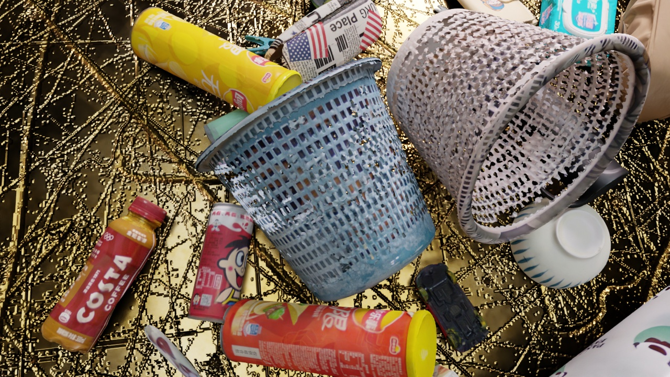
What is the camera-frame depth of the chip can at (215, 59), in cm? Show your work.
Edge pixels: (132, 27), (280, 95)
Real size parallel to the image plane ~ 20.1 cm
Size in the image = sqrt((280 - 132)**2 + (95 - 27)**2) = 163 px
Focal length ~ 480 px
Distance from the camera = focal length * real size / size in the image = 480 * 20.1 / 163 = 59.2 cm
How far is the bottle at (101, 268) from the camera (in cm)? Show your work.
Edge pixels: (154, 203), (60, 345)
Real size parallel to the image plane ~ 19.2 cm
Size in the image = sqrt((154 - 60)**2 + (345 - 203)**2) = 170 px
Distance from the camera = focal length * real size / size in the image = 480 * 19.2 / 170 = 54.2 cm
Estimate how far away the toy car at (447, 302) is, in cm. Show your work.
Edge pixels: (424, 267), (475, 345)
Real size parallel to the image plane ~ 11.1 cm
Size in the image = sqrt((475 - 424)**2 + (345 - 267)**2) = 93 px
Distance from the camera = focal length * real size / size in the image = 480 * 11.1 / 93 = 57.3 cm
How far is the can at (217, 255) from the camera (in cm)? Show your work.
Edge pixels: (236, 204), (211, 321)
Real size parallel to the image plane ~ 13.8 cm
Size in the image = sqrt((236 - 211)**2 + (321 - 204)**2) = 120 px
Distance from the camera = focal length * real size / size in the image = 480 * 13.8 / 120 = 55.2 cm
